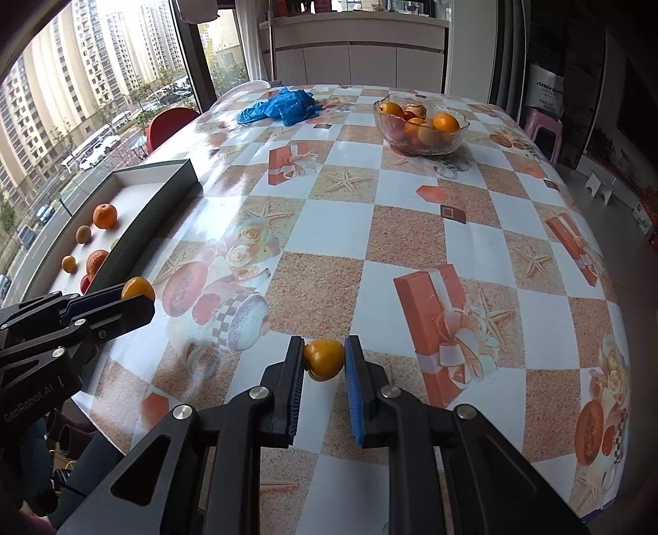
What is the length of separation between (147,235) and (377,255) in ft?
0.748

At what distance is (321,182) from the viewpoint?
0.242 meters

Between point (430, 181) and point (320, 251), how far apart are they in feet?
0.482

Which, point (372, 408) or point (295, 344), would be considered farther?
point (295, 344)

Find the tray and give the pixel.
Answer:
[165, 181]

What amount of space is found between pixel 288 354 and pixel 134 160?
374.5cm

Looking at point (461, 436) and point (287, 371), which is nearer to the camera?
point (461, 436)

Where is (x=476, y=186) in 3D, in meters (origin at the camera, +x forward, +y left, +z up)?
(0.227, -0.169, 0.104)

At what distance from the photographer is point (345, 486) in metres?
0.100

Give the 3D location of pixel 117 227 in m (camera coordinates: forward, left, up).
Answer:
(0.244, 0.269, 0.070)

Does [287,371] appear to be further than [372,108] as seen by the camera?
No

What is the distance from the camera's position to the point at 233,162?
0.958 ft

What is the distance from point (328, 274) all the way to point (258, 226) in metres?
0.083

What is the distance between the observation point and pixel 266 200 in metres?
0.233

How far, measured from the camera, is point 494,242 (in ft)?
0.597

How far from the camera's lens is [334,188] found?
0.235 metres

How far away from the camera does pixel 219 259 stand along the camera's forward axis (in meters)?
0.196

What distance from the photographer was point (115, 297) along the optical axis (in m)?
0.121
